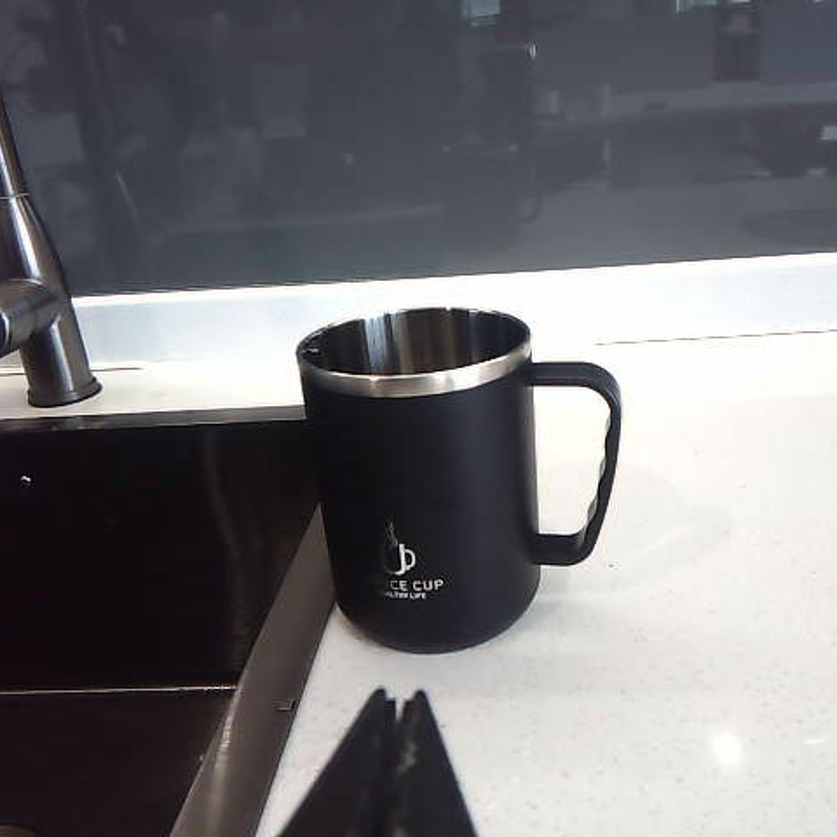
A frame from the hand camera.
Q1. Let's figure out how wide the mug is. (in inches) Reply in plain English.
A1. In reality, the mug is 4.2 in wide.

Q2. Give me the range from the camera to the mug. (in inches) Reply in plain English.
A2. In camera coordinates, the mug has a depth of 10.2 in.

